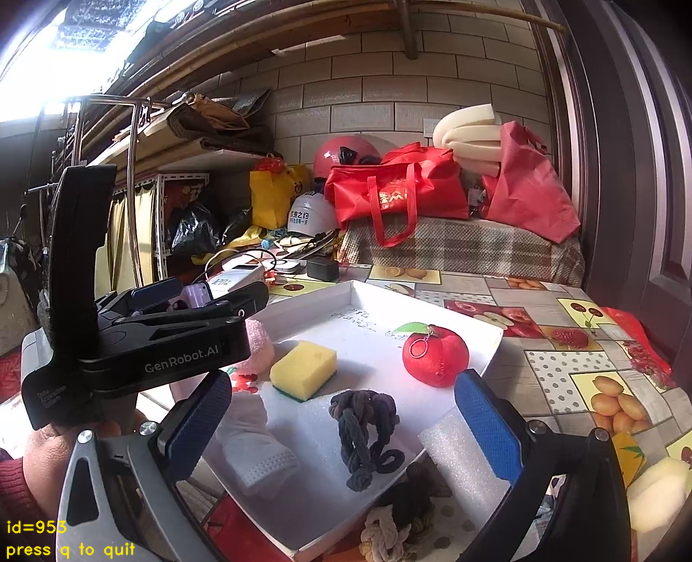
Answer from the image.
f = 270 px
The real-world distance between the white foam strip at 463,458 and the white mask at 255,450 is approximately 0.123 m.
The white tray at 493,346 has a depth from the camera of 0.257 m.
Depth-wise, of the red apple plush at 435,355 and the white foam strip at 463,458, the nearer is the white foam strip.
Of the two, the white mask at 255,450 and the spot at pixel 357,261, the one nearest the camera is the white mask at 255,450.
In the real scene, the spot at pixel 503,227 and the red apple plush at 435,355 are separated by 0.580 m, point to point.
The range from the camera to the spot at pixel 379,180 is 0.716 m.
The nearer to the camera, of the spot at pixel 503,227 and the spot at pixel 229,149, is the spot at pixel 503,227.
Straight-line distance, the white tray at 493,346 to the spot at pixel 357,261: 0.578 m.
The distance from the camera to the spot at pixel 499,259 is 0.652 m.
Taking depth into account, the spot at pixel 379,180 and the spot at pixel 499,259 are 0.409 m apart.
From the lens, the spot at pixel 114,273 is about 1.054 m away.
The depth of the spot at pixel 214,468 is 0.122 m.
